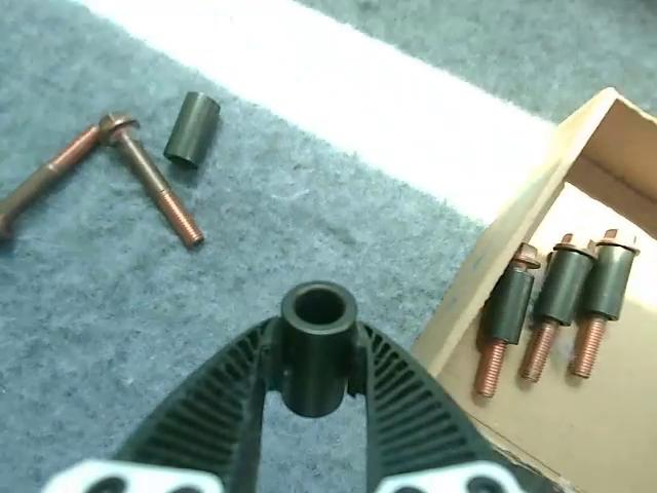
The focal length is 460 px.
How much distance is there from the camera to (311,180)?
9.49 inches

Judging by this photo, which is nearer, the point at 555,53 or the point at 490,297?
the point at 490,297

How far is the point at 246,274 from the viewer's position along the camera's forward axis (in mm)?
232

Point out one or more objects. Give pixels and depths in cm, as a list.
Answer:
- dark sleeve (309,381): 12.1 cm
- loose sleeve (192,127): 22.6 cm
- grey carpet (309,205): 23.9 cm
- cardboard box (482,278): 19.0 cm

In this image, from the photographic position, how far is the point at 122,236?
0.757ft

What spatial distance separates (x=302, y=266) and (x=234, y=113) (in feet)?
0.291

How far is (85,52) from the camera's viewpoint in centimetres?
24.4

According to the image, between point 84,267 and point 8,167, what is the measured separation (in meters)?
0.065

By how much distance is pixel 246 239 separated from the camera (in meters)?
0.234

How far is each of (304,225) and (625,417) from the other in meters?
0.187

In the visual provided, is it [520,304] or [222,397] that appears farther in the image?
[520,304]

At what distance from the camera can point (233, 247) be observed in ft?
0.766

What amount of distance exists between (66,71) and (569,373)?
301mm

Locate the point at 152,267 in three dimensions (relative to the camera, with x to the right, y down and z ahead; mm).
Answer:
(-93, 10, 230)

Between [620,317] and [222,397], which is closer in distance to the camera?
[222,397]

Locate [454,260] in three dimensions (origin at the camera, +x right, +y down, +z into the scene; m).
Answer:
(0.059, 0.007, 0.239)

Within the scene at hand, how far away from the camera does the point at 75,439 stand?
0.707ft

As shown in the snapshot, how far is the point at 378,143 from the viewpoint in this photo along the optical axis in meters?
0.246
